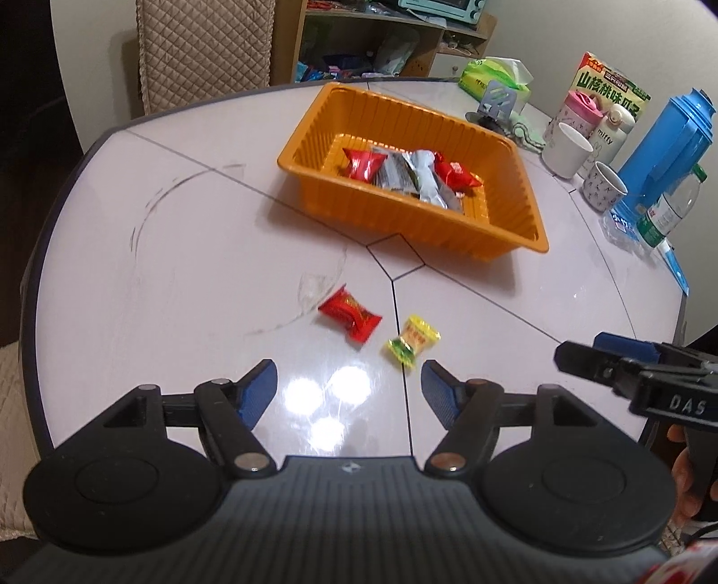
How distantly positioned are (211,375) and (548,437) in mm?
233

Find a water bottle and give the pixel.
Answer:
(669, 207)

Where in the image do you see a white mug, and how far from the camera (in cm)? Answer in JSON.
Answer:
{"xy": [566, 151], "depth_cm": 47.9}

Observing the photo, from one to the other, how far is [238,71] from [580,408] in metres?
1.17

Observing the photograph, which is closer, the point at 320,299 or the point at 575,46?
the point at 320,299

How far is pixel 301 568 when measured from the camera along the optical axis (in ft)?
0.11

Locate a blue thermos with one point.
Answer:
(669,148)

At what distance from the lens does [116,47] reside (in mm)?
721

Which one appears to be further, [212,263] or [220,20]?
[220,20]

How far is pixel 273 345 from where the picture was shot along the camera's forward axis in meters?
0.26

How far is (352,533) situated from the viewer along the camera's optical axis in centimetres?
4.2

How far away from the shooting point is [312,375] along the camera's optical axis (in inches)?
9.91

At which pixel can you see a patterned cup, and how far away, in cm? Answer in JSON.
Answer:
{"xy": [604, 187], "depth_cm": 45.7}

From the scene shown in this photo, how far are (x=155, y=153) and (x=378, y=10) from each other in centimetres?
97.2

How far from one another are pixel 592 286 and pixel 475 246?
0.22 metres

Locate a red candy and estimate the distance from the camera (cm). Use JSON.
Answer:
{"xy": [350, 312], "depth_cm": 26.4}

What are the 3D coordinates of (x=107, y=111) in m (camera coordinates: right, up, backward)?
(-0.935, 0.662, -0.897)

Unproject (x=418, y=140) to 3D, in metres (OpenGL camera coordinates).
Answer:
(0.093, 0.197, -0.423)

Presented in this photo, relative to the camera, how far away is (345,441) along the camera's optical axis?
229mm

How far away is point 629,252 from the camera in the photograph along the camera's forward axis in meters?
0.46

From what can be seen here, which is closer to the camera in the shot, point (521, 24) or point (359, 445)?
point (359, 445)

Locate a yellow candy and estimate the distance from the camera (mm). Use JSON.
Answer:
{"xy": [413, 342], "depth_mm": 269}

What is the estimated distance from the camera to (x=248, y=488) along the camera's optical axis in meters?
0.05
